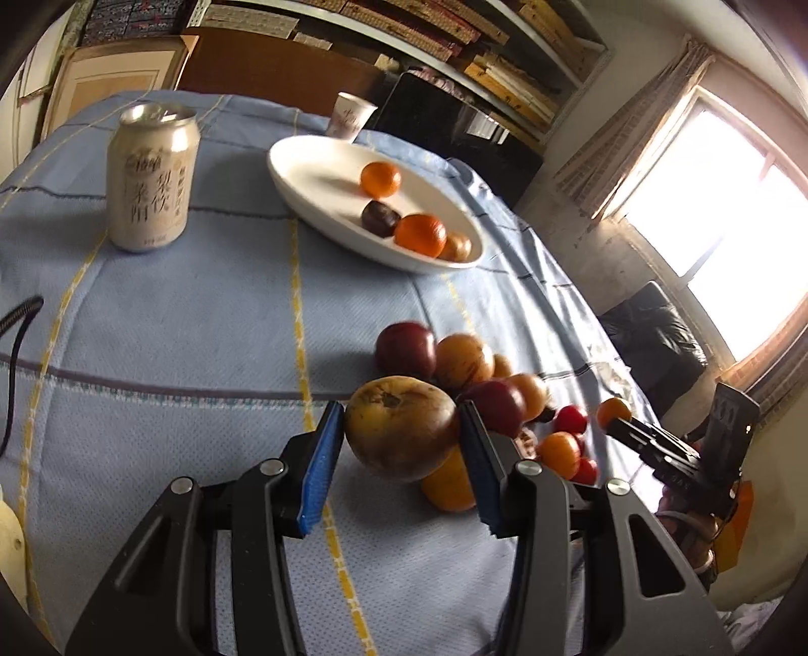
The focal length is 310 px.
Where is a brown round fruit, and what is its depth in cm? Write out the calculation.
Location: (399, 420)
Endpoints: (345, 410), (453, 445)
Size in the image = sqrt((453 - 345)^2 + (445 - 410)^2) = 114 px
True size: about 4.2 cm
Distance = focal length * true size / size in the image = 310 * 4.2 / 114 = 11.4 cm
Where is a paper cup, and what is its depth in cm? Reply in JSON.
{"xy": [352, 112], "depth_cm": 41.9}
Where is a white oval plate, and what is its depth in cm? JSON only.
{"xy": [315, 171], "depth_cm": 31.8}
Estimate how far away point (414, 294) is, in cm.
27.0
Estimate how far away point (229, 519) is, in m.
0.061
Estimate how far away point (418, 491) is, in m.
0.152
